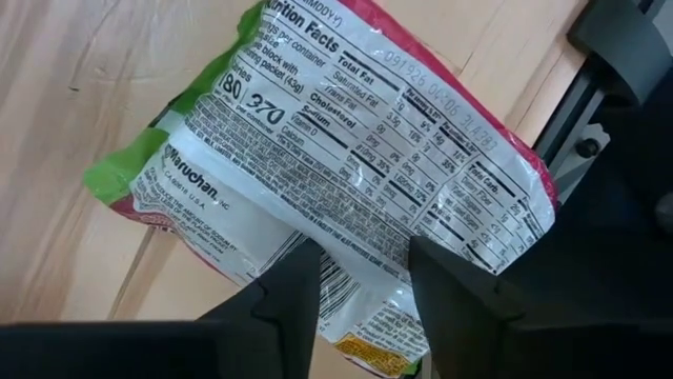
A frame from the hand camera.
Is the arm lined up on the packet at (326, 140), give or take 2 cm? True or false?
False
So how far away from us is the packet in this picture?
About 9.8 cm
